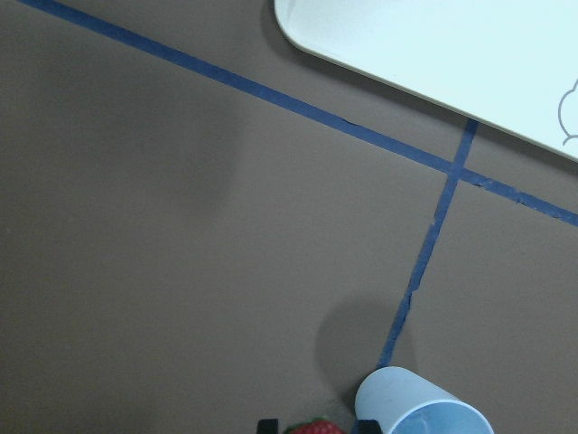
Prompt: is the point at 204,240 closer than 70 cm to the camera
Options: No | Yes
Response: Yes

